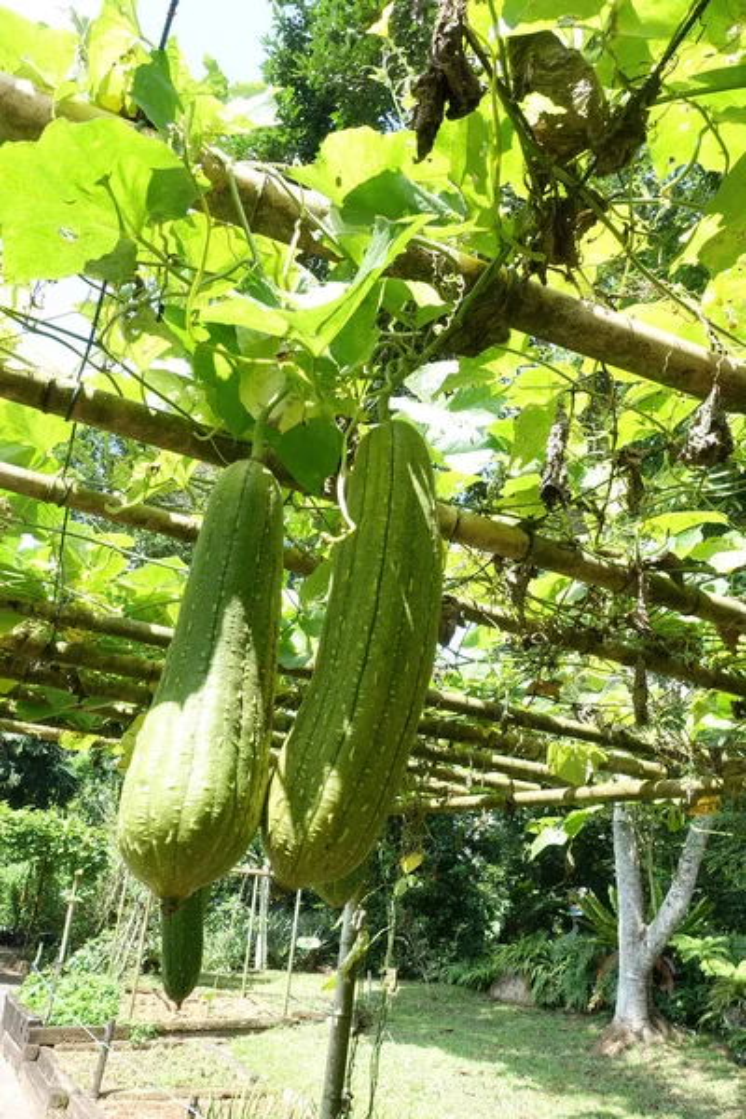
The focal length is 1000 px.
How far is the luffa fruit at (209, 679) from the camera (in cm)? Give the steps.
Edge pixels: (260, 462), (170, 902)
Actual size ≈ 36.0 cm
Size in the image = √((260 − 170)² + (902 − 462)²) = 449 px
Depth = focal length × actual size ÷ size in the image = 1000 × 36.0 ÷ 449 = 80.2 cm
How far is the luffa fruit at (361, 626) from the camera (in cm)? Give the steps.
Edge pixels: (414, 429), (297, 889)
Actual size ≈ 39.9 cm
Size in the image = √((414 − 297)² + (889 − 429)²) = 475 px
Depth = focal length × actual size ÷ size in the image = 1000 × 39.9 ÷ 475 = 84.0 cm
